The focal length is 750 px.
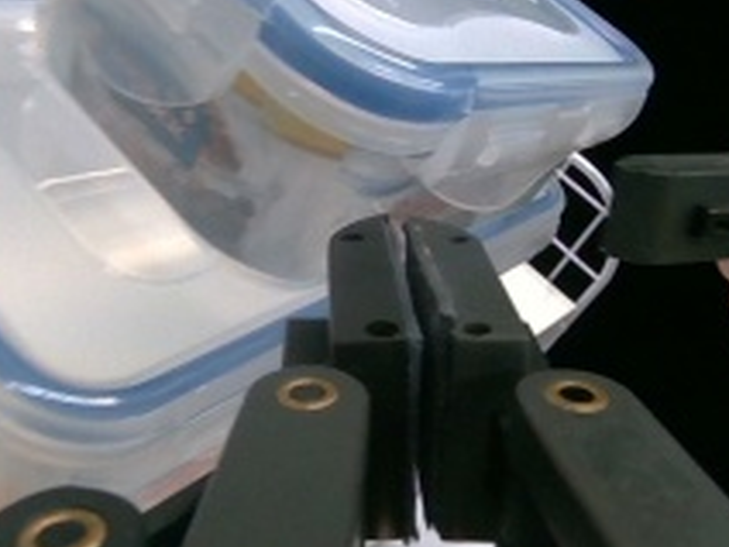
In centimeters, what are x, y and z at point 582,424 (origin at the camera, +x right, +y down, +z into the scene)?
(2.1, 1.4, 7.1)

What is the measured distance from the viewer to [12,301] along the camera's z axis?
0.12 m

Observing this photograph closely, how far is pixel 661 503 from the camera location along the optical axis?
6.0 centimetres

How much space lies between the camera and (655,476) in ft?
0.21

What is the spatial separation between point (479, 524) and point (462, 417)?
1.3cm

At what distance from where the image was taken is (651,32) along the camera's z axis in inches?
46.57

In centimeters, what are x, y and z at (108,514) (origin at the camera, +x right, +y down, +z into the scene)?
(-2.1, 2.0, 6.0)

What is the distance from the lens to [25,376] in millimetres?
107

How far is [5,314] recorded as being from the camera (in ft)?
0.37

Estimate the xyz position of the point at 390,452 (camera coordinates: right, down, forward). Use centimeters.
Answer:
(0.3, 2.0, 8.3)

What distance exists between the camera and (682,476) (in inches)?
2.50

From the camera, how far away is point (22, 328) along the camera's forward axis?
112 millimetres

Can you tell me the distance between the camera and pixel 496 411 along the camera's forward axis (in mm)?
82
